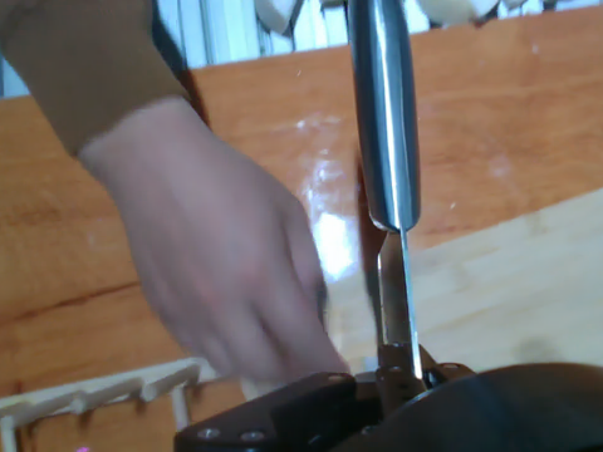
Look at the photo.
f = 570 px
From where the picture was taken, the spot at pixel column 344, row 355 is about 0.403 meters away.
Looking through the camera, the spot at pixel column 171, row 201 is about 0.267 meters away.
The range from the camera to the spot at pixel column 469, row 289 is 0.402 meters.
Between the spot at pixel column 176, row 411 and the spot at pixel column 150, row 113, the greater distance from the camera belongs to the spot at pixel column 176, row 411.
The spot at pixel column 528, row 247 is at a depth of 0.401 meters.
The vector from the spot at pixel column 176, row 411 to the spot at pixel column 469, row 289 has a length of 0.230 meters.
